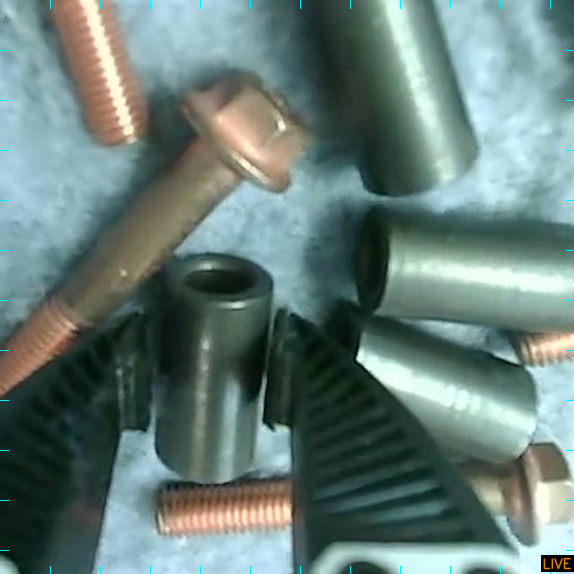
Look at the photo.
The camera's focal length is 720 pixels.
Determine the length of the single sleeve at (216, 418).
38 mm
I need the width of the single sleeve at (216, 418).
17 mm
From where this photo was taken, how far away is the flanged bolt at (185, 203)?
107 mm
